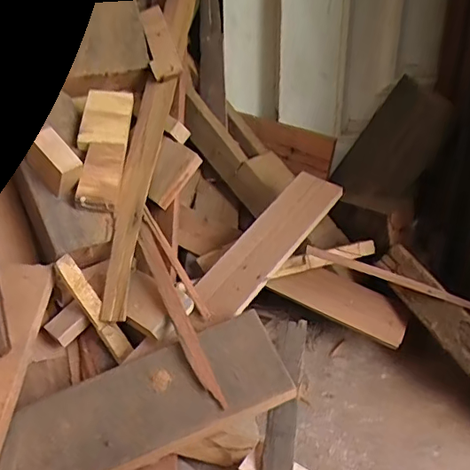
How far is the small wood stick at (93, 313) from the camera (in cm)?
61.6
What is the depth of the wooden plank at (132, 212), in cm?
69.1
